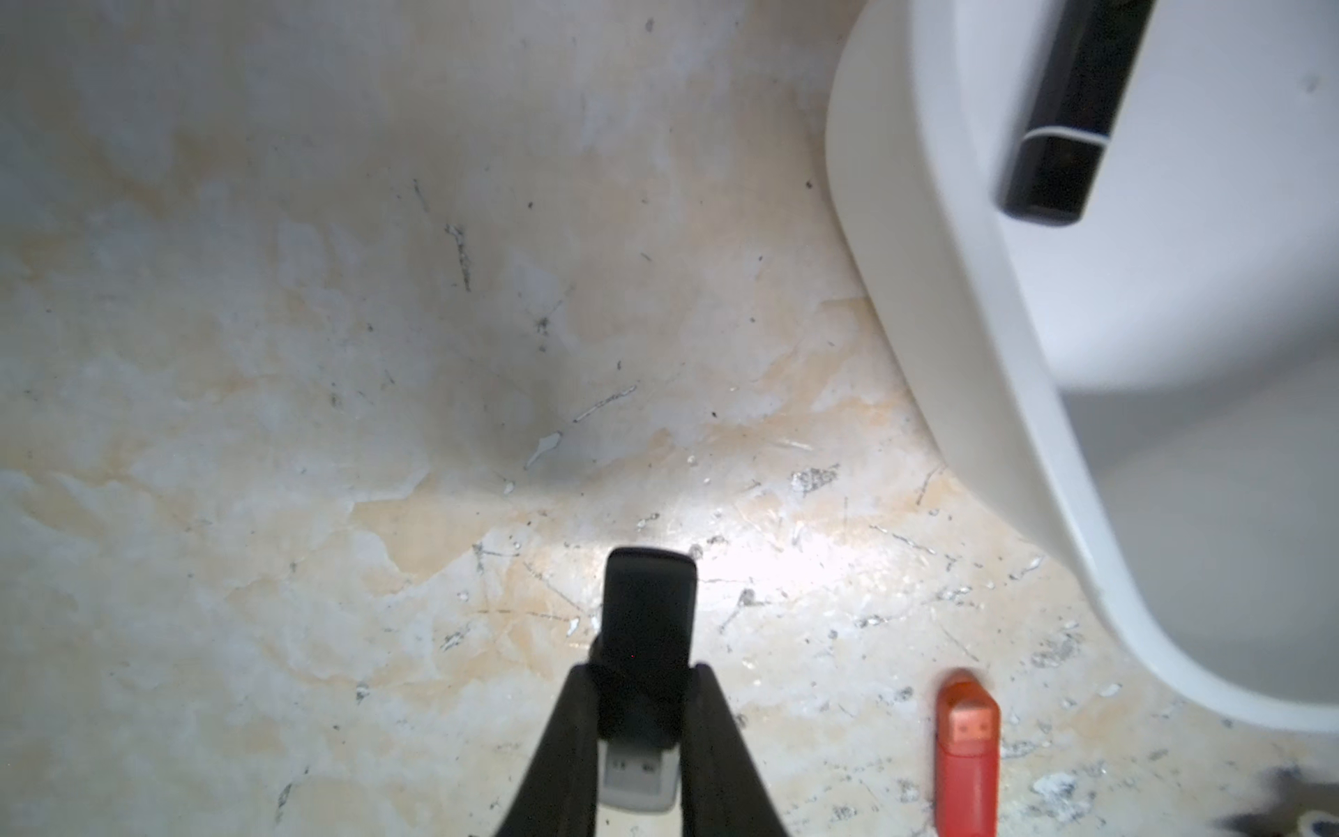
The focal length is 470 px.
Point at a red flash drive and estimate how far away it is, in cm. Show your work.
Pixel: (964, 707)
Edge pixels: (936, 754), (999, 755)
Apparent size = √((999 − 936)² + (755 − 754)²) = 63 px
True size ≈ 1.9 cm
Depth = focal length × true size / apparent size = 470 × 1.9 / 63 = 14.2 cm
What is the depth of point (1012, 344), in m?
0.066
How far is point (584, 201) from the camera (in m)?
0.125
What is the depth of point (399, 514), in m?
0.144
